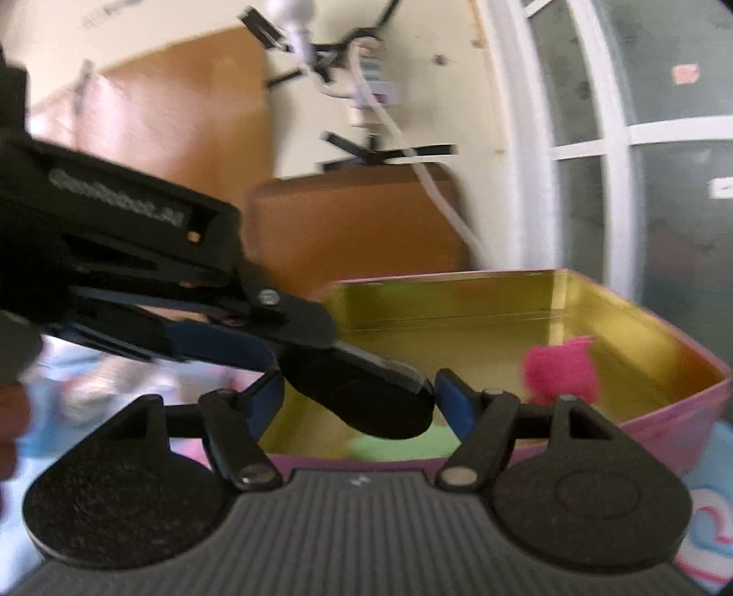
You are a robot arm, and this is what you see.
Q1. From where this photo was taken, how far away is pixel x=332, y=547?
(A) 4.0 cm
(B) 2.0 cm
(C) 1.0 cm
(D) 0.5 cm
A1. (A)

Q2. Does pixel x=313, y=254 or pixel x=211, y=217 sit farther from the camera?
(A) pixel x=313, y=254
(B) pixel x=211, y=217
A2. (A)

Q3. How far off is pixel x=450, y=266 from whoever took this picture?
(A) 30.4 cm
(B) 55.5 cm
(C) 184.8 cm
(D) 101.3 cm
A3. (B)

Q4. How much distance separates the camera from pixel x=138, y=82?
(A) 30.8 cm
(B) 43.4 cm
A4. (B)

